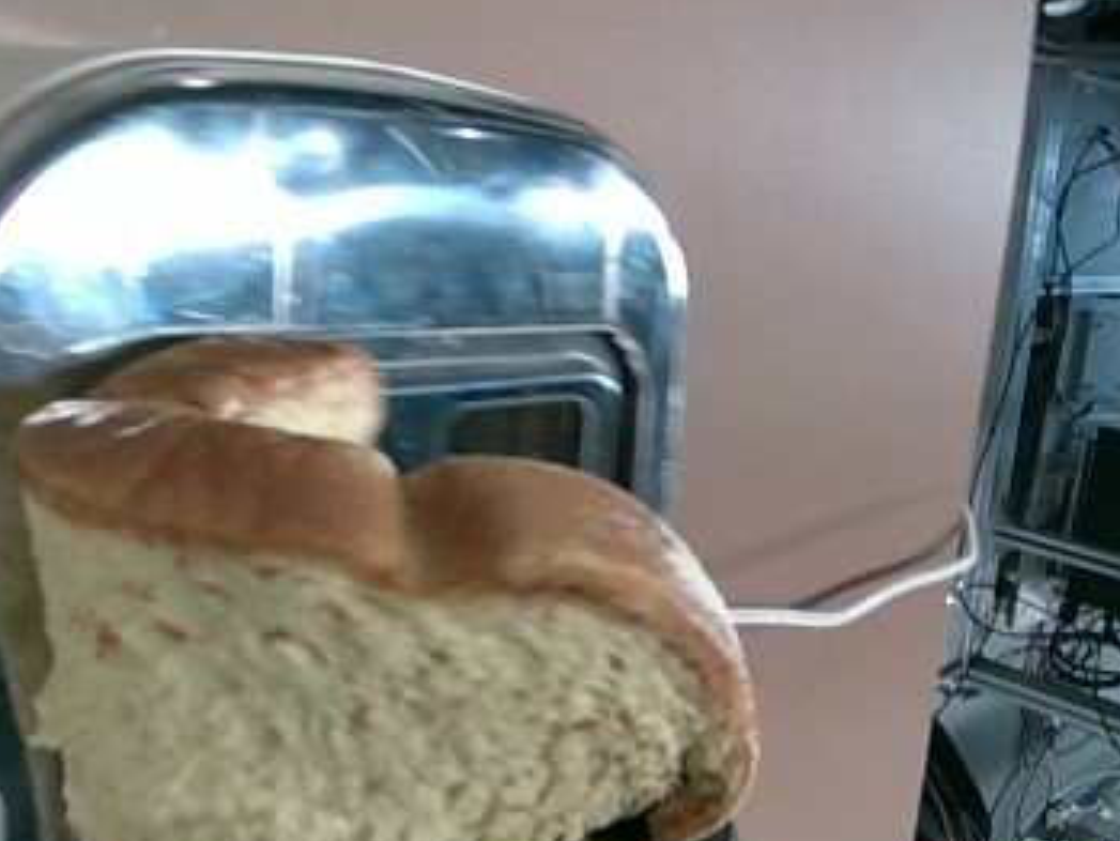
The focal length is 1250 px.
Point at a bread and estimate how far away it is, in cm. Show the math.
Position in the image: (348, 698)
Edge pixels: (67, 760), (693, 558)
Size in pixels = √((693 − 67)² + (760 − 558)²) = 658 px
Real size ≈ 8.8 cm
Distance from the camera = focal length × real size ÷ size in pixels = 1250 × 8.8 ÷ 658 = 16.7 cm
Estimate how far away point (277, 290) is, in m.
0.187
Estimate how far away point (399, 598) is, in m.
0.151
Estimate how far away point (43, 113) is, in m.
0.164
